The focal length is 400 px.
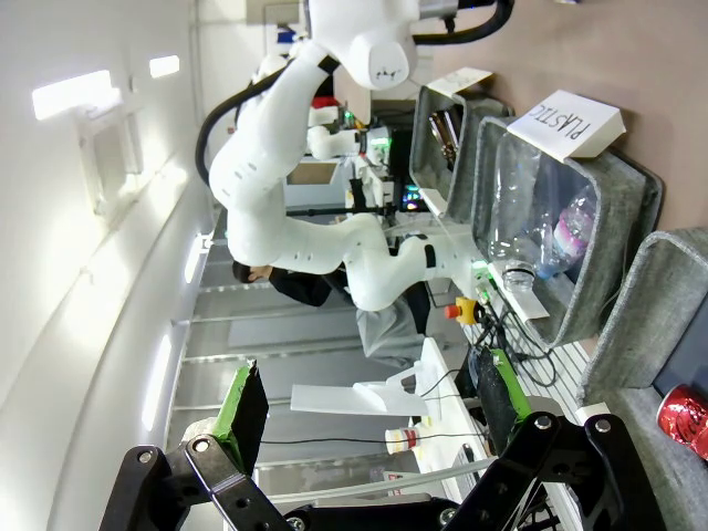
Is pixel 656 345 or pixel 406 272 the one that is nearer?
pixel 656 345

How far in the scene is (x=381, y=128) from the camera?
1921 mm

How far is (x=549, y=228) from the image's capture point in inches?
19.41

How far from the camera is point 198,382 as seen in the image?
132.07 inches

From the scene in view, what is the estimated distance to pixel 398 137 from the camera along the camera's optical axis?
1.941 meters

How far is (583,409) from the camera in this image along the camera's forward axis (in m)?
0.362

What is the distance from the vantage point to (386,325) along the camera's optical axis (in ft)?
9.472

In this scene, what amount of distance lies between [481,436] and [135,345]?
264.8cm

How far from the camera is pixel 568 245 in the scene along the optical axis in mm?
461

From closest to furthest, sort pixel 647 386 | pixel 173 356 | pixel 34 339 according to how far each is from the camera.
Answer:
pixel 647 386 < pixel 34 339 < pixel 173 356

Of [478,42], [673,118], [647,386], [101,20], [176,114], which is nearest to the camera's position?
[673,118]

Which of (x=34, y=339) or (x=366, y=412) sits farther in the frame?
(x=34, y=339)

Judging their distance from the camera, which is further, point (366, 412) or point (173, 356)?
point (173, 356)

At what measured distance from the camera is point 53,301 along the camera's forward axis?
1701 millimetres

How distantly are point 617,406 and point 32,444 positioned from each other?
6.920 ft

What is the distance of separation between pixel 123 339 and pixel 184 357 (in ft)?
3.419

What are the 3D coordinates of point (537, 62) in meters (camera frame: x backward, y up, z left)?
(-0.520, 0.326, -0.282)

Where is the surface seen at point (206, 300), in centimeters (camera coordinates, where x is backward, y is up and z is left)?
(-429.6, -30.3, 165.9)

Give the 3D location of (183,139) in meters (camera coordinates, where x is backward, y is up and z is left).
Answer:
(-4.103, 1.506, 1.939)

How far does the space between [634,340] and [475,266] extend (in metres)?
0.607

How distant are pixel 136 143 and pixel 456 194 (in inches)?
119.11

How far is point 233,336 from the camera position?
3.954 m

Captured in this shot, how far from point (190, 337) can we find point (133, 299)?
1147 millimetres
